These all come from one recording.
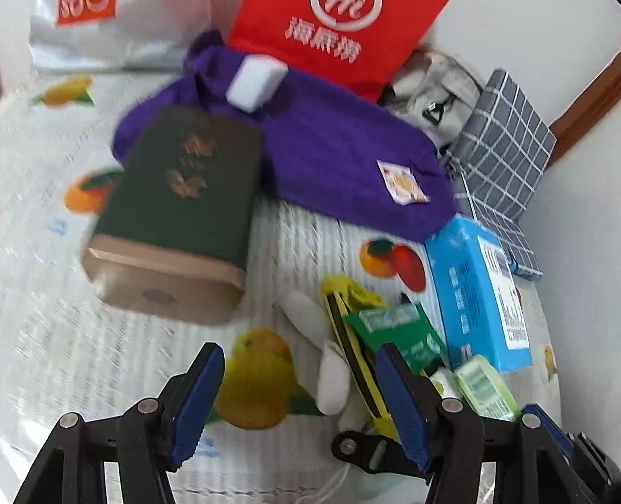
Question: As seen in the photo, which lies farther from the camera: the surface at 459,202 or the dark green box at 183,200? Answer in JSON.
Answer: {"result": "surface at 459,202"}

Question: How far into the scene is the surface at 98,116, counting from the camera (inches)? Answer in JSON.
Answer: {"result_in": 7.8}

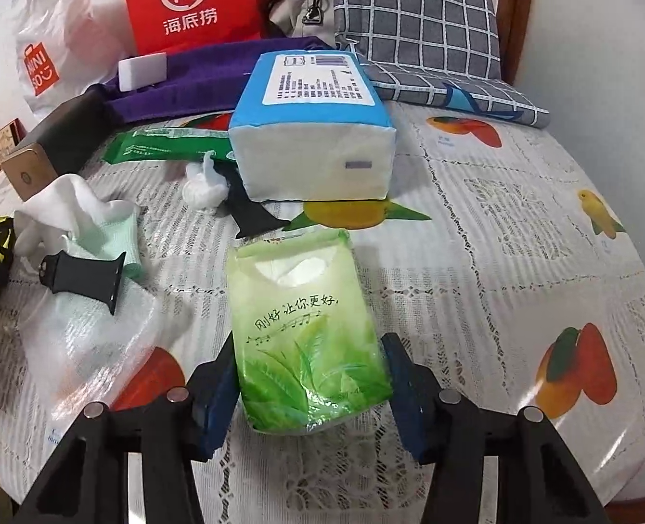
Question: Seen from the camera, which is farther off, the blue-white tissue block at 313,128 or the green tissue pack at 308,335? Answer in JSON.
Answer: {"result": "blue-white tissue block"}

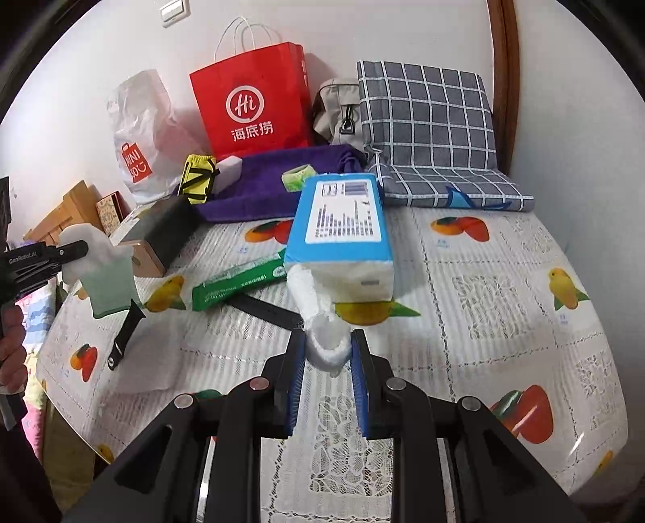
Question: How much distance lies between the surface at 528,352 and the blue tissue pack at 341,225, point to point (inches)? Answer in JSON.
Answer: {"result_in": 8.3}

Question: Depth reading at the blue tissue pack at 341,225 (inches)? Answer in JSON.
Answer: {"result_in": 8.6}

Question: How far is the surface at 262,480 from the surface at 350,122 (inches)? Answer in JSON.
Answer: {"result_in": 21.3}

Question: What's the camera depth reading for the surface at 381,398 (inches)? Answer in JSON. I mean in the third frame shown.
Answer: {"result_in": 2.8}

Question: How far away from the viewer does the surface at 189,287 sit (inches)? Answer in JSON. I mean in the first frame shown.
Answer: {"result_in": 4.7}

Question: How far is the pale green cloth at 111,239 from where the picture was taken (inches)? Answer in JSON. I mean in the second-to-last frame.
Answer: {"result_in": 5.9}

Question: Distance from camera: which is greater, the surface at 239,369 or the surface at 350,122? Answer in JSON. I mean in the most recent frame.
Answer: {"result": "surface at 350,122"}

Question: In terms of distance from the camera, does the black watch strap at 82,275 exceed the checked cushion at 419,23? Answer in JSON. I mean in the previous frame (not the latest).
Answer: {"result": false}

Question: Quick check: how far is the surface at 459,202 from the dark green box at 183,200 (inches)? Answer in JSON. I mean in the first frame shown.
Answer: {"result_in": 14.1}

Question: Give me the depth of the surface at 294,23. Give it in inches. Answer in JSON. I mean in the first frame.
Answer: {"result_in": 10.9}

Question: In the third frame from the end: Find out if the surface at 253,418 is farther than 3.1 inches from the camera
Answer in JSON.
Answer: {"result": true}

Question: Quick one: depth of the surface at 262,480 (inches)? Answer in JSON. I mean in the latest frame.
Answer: {"result_in": 4.9}

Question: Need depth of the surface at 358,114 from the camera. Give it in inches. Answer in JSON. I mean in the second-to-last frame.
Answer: {"result_in": 5.6}

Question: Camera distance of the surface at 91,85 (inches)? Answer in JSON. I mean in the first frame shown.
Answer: {"result_in": 8.3}

